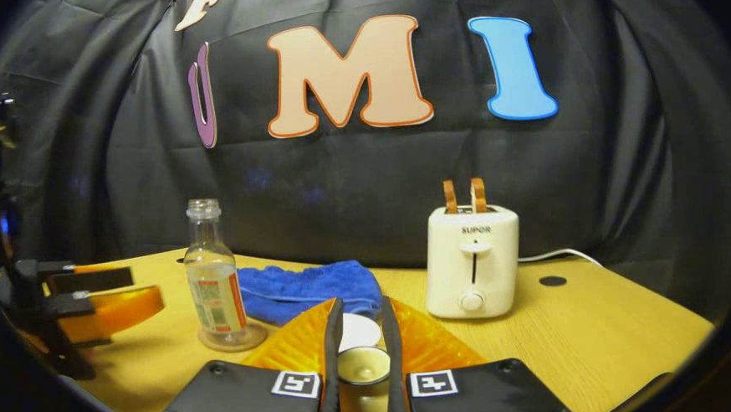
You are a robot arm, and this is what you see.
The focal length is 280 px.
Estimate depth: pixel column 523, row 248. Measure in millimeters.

~531 mm

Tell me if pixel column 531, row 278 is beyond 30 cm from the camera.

yes

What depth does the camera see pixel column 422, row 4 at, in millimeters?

~474 mm

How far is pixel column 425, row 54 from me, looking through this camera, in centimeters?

~49.8 cm

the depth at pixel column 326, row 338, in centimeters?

~9.6 cm

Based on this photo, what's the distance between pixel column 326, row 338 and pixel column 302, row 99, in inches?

~23.3 in

